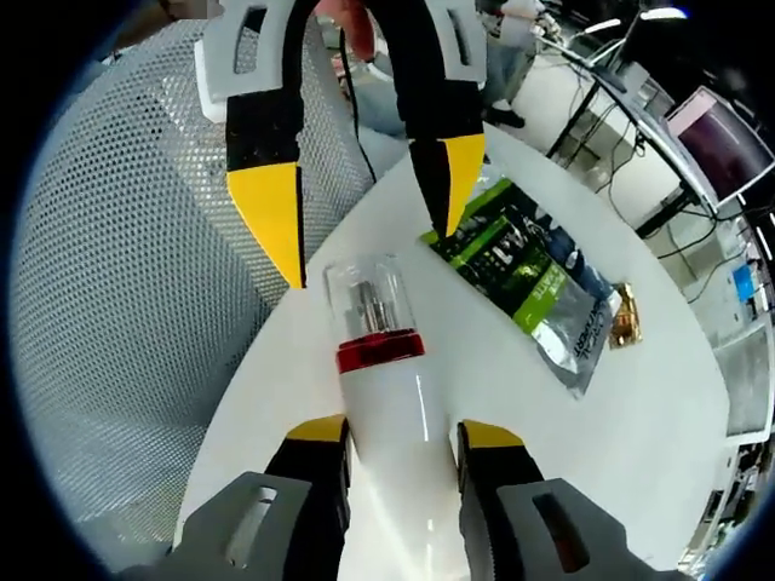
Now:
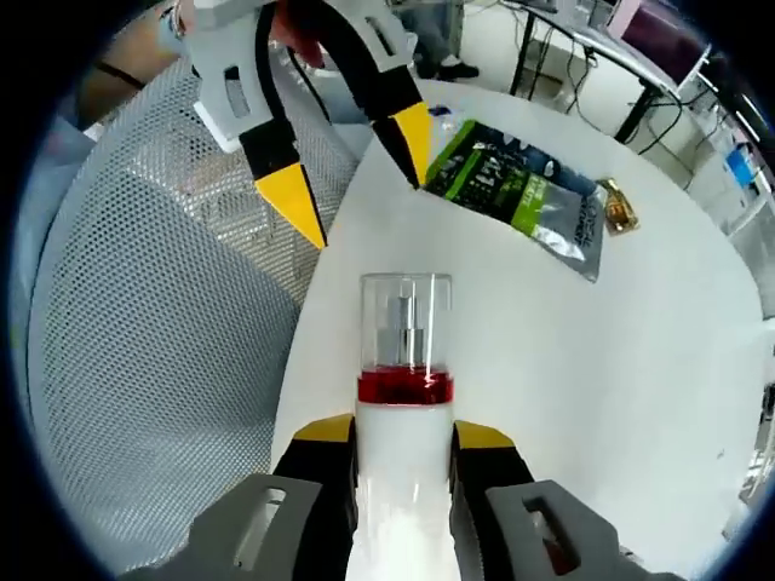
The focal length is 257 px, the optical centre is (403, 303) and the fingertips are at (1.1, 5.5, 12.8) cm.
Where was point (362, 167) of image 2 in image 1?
[373, 194]
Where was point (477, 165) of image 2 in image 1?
[499, 234]
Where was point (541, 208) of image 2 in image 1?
[552, 306]
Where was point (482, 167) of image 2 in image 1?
[503, 238]
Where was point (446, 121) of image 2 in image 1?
[482, 172]
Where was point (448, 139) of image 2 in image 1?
[477, 194]
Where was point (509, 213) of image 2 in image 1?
[515, 303]
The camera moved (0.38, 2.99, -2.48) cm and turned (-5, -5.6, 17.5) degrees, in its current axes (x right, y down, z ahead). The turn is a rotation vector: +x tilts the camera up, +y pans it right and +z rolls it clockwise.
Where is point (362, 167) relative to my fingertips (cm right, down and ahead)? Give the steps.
Match in image 1: (373, 194)
Lens distortion: too large to triangulate
Depth ~ 18.9 cm
Right of the camera ~ -3.4 cm
Down from the camera ~ -11.2 cm
Offset = (right, down, depth) - fingertips = (-3.4, -11.2, 18.9) - (1.1, 5.5, 12.8) = (-4.5, -16.7, 6.1) cm
If I closed now, would that point be between the fingertips? no
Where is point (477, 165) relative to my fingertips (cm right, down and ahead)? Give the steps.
Match in image 1: (499, 234)
Lens distortion: too large to triangulate
Depth ~ 18.5 cm
Right of the camera ~ 6.1 cm
Down from the camera ~ -11.5 cm
Offset = (right, down, depth) - fingertips = (6.1, -11.5, 18.5) - (1.1, 5.5, 12.8) = (5.0, -17.0, 5.7) cm
If I closed now, would that point be between the fingertips? no
